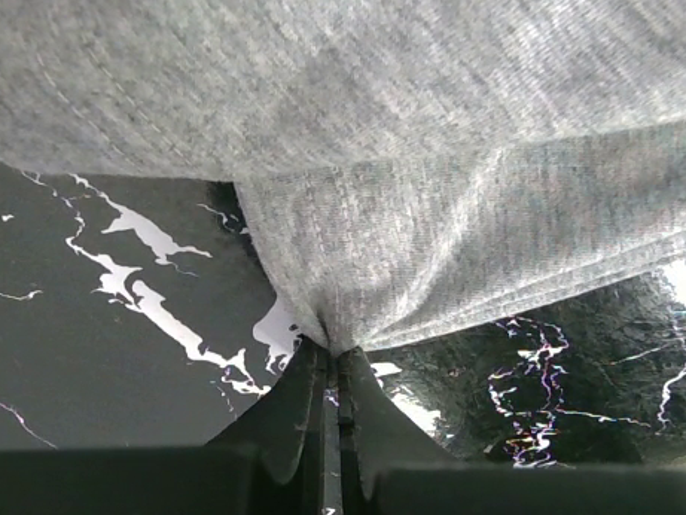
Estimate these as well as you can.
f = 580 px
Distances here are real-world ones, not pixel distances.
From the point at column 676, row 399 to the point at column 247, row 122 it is 15.6 cm.
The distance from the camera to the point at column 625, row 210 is 12.6 cm.
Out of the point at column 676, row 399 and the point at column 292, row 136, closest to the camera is the point at column 292, row 136.
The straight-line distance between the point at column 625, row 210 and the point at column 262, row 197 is 7.8 cm.
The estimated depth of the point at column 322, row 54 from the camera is 9.1 cm.
